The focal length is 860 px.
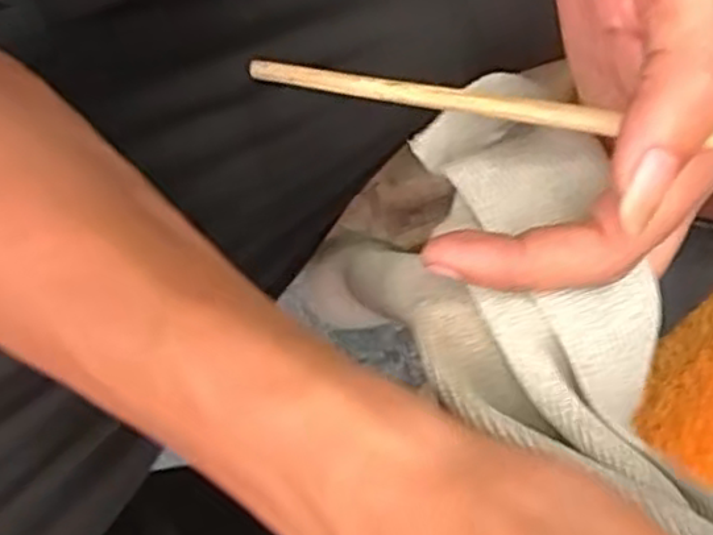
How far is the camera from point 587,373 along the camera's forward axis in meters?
0.231

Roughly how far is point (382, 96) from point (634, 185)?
0.415 feet

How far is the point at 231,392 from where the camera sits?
23.4cm

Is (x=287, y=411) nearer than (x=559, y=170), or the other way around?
(x=287, y=411)

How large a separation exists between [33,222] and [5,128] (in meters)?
0.041

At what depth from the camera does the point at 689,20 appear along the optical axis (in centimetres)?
20.4

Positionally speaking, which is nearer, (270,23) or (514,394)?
(514,394)

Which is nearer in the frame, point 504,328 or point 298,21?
point 504,328

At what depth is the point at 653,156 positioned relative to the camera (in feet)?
0.677

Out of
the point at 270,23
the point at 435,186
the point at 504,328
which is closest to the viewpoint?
the point at 504,328

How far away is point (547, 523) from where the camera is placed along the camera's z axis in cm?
18.9

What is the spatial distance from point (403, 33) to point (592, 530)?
28.3 centimetres

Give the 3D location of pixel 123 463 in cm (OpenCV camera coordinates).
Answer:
(-9.2, 7.9, 35.6)

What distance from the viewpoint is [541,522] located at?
190mm

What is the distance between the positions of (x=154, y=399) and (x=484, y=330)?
0.094m

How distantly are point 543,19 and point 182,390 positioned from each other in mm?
247

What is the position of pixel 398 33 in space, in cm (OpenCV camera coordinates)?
(2.1, -11.0, 41.2)

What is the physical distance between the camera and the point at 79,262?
0.851 ft

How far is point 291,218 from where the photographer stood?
0.394 m

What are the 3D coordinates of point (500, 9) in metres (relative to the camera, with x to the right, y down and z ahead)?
(0.067, -0.119, 0.400)

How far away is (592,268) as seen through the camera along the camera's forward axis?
22.5 centimetres

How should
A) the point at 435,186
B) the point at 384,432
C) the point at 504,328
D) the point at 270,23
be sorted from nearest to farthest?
the point at 384,432 → the point at 504,328 → the point at 270,23 → the point at 435,186

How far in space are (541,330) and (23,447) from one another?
20.9 cm
